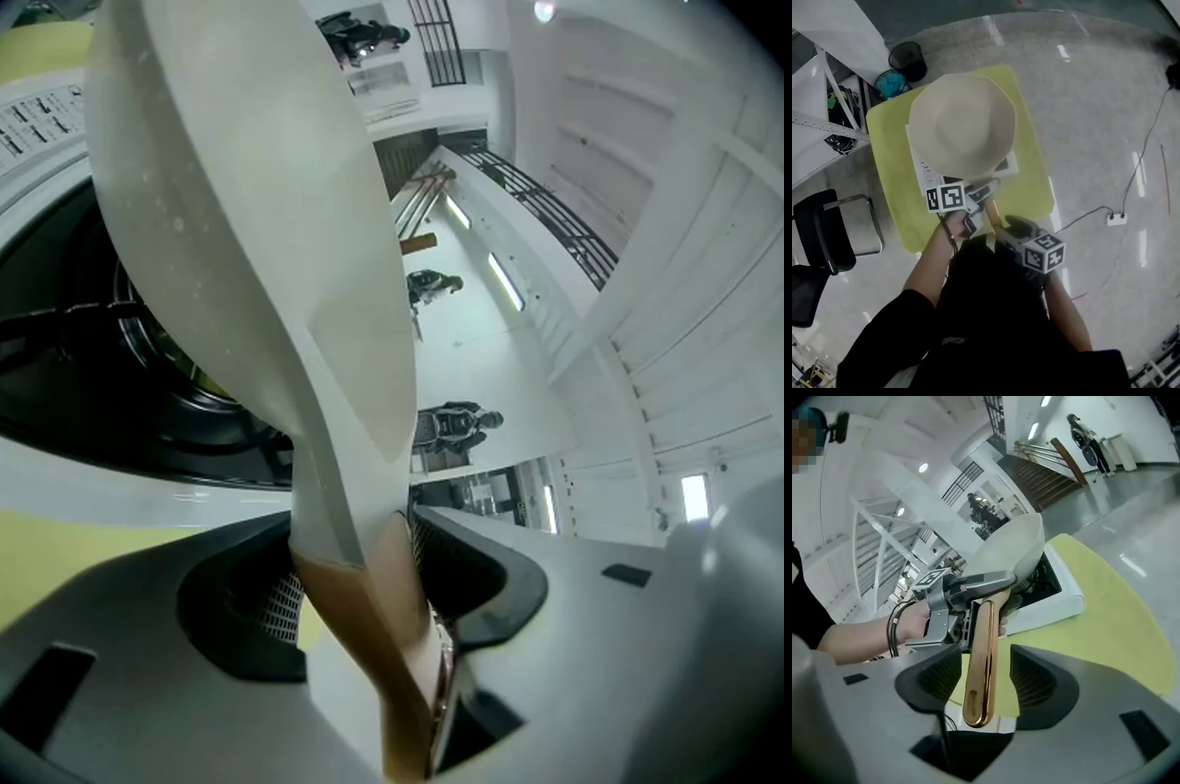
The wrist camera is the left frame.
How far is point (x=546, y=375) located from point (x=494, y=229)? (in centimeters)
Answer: 244
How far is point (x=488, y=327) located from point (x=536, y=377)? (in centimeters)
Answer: 104
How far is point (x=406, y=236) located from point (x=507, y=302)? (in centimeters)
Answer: 189
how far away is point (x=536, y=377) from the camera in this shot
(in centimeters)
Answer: 312
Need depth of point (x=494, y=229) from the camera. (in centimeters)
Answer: 324
